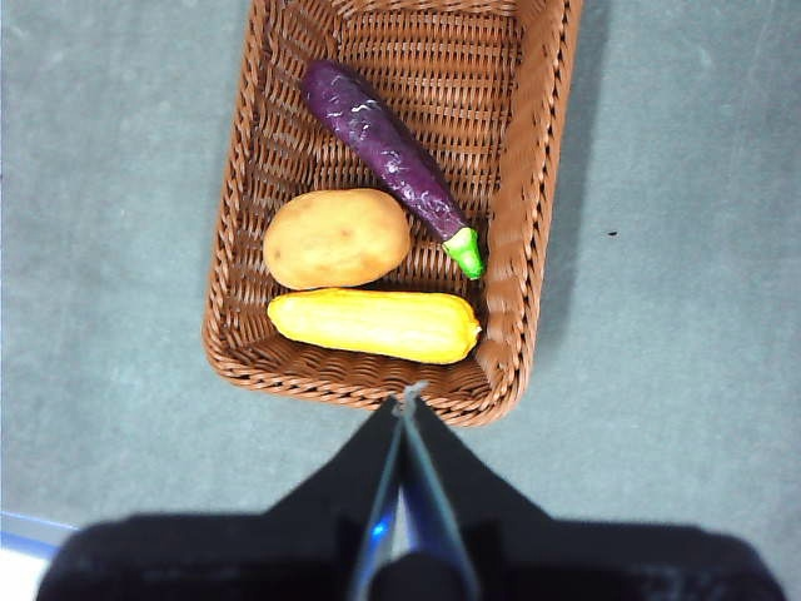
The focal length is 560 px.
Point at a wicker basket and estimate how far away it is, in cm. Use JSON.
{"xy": [473, 71], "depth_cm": 37.7}
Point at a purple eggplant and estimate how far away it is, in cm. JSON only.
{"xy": [341, 99], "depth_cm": 34.4}
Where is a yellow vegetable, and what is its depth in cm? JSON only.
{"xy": [416, 326], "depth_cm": 32.7}
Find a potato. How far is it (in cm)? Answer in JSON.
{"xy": [332, 237], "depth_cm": 32.2}
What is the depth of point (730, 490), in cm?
34.3
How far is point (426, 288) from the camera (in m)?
0.373
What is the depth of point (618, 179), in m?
0.365
